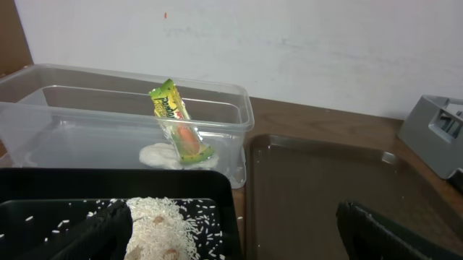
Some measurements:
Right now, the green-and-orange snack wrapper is 23.5 centimetres from the gripper tips.
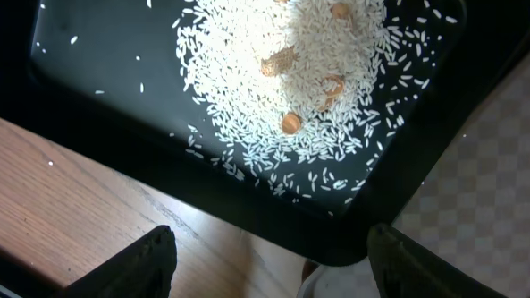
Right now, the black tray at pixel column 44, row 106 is 18.6 centimetres from the gripper tips.
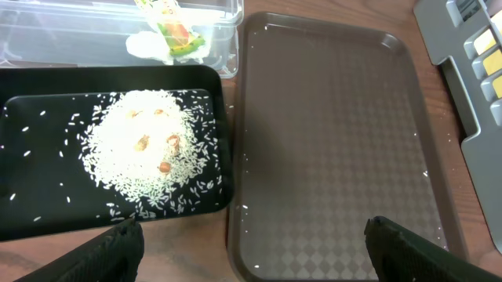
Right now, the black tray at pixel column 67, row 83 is 33.0 centimetres from the gripper tips.
